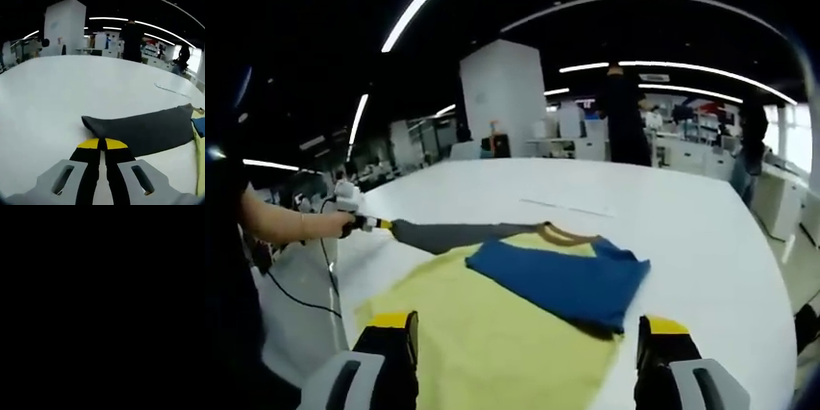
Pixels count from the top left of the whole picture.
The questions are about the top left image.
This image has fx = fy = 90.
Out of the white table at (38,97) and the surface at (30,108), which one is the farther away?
The white table at (38,97)

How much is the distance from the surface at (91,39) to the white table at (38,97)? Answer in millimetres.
2668 mm

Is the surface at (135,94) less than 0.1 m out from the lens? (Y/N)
N

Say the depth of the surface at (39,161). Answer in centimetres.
10.2 cm

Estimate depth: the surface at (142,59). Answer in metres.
1.985 m

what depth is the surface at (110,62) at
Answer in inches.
28.9 in

